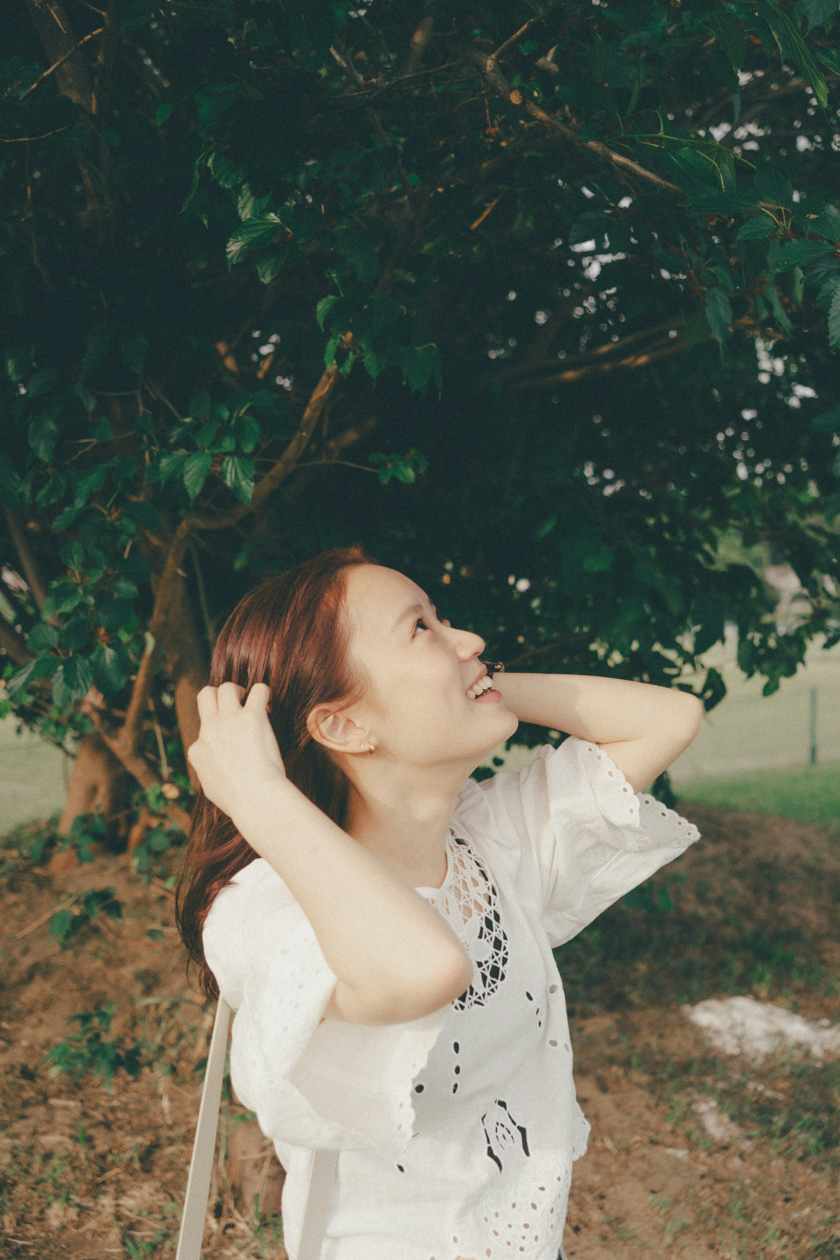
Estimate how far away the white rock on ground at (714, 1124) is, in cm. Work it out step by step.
Endpoints: (695, 1100), (732, 1141)
Actual size ≈ 17.0 cm
Size in the image = √((732 − 695)² + (1141 − 1100)²) = 55 px
Focal length ≈ 860 px
Distance from the camera = focal length × actual size ÷ size in the image = 860 × 17.0 ÷ 55 = 265.8 cm
